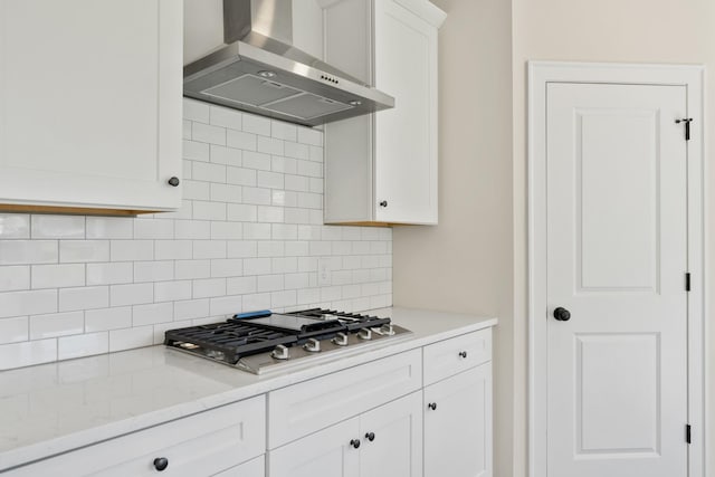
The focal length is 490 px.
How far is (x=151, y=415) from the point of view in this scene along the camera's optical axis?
1064 mm

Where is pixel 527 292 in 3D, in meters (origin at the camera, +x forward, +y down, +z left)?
(2.49, 0.27, -0.87)

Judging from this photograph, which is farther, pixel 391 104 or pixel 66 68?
pixel 391 104

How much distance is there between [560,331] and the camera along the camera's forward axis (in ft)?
8.21

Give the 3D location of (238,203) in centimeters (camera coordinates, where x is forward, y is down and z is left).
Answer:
(205, -15, 50)

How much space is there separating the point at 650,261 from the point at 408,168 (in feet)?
4.36

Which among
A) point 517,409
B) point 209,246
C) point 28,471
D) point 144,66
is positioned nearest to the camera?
point 28,471

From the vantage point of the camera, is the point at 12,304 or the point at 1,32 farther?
the point at 12,304

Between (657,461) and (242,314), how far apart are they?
223cm

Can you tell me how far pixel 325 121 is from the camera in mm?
2303

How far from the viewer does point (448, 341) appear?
2107 mm

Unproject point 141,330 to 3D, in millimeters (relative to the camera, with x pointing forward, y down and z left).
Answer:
(1720, 322, 760)

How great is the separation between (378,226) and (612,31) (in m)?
1.58

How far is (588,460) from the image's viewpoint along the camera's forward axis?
2.51 metres

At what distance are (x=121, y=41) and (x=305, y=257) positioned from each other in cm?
124

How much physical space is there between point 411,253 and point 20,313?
6.24 feet

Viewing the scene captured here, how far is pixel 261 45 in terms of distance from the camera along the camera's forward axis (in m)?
1.77

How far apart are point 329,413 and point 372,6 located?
5.82 feet

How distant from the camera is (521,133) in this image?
8.23 ft

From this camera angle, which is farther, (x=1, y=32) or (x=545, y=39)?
(x=545, y=39)

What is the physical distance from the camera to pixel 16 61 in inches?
46.6

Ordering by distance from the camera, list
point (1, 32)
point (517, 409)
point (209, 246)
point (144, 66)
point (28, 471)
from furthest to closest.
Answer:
point (517, 409), point (209, 246), point (144, 66), point (1, 32), point (28, 471)

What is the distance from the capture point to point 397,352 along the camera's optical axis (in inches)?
70.3
